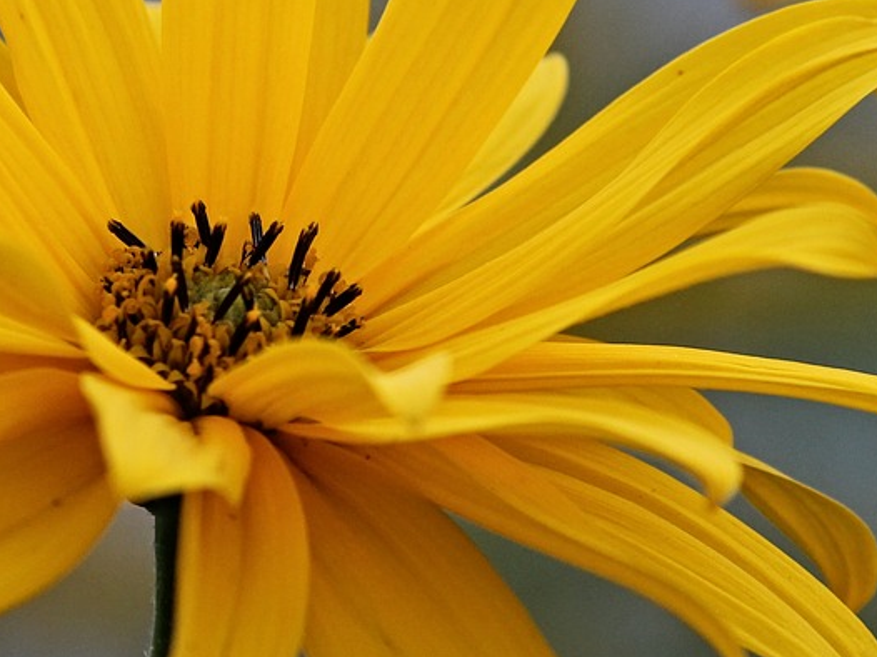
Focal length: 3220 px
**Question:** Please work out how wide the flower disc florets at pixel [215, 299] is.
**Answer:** Somewhere near 14 mm.

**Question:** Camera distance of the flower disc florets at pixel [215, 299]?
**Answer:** That's 174 mm.

